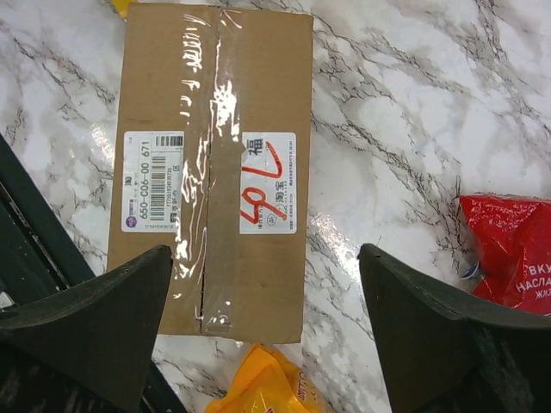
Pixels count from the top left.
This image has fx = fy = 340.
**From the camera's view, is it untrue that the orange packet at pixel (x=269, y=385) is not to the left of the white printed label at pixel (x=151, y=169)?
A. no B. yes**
A

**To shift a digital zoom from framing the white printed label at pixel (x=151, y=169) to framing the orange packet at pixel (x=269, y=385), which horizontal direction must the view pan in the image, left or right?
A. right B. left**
A

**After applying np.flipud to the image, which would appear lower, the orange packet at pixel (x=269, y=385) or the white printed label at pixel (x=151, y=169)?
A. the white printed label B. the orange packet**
A

